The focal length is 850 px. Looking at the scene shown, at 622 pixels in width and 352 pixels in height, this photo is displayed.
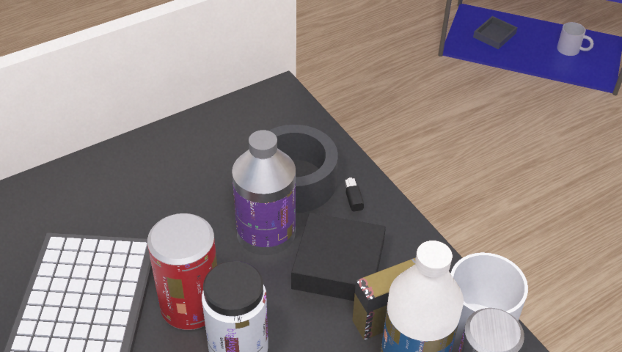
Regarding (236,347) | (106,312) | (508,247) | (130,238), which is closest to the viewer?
(236,347)

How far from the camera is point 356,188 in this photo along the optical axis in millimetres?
1039

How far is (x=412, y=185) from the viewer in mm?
2324

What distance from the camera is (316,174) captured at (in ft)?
3.306

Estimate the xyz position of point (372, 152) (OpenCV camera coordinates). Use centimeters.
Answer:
(17.3, -6.5, 240.9)

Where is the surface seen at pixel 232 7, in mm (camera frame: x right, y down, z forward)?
(-99, -214, 1083)

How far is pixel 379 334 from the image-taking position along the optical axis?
912 millimetres

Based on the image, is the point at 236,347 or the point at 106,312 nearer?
the point at 236,347

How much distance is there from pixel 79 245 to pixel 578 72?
2.047 m

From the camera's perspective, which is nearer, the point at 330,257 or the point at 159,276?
the point at 159,276

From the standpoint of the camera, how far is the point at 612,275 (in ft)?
6.974

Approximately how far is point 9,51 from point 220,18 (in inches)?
71.96

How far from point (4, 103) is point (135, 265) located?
0.247m

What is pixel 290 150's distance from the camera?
1.078 m

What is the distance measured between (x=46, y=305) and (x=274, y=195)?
0.272m

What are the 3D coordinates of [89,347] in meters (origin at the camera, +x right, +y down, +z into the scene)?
(-0.228, 0.177, 0.876)

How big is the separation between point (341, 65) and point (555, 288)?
3.248ft

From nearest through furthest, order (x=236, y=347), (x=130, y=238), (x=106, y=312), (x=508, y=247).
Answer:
(x=236, y=347)
(x=106, y=312)
(x=130, y=238)
(x=508, y=247)

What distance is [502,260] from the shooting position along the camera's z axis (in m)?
0.872

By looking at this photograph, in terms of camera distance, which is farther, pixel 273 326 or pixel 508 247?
pixel 508 247

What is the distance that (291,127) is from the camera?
3.483ft

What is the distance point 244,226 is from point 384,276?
0.180 meters

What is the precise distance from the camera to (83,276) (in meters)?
0.938
